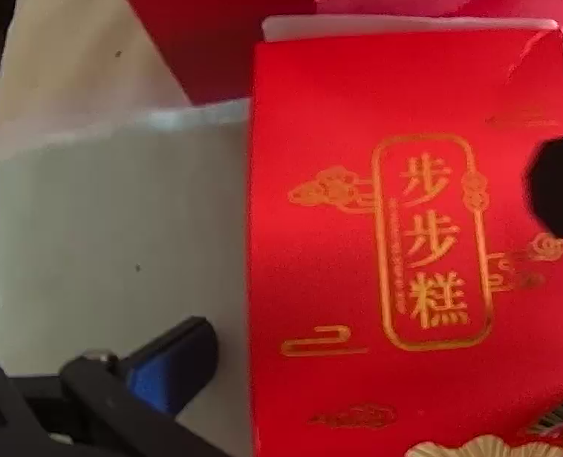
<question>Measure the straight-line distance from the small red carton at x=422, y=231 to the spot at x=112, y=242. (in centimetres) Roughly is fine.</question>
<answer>roughly 10 centimeters</answer>
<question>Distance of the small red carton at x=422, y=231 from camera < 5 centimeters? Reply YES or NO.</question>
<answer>NO</answer>
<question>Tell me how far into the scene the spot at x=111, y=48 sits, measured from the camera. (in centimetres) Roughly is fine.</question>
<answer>roughly 19 centimeters</answer>
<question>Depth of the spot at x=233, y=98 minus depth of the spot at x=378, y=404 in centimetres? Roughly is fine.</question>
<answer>roughly 6 centimeters</answer>
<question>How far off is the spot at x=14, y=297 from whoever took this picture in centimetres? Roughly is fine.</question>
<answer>roughly 17 centimeters</answer>
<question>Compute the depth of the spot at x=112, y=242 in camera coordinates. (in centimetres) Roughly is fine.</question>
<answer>roughly 17 centimeters</answer>
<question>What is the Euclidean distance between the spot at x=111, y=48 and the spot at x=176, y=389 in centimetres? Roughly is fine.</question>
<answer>roughly 12 centimeters</answer>
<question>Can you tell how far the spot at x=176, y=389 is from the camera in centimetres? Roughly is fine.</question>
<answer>roughly 12 centimeters</answer>
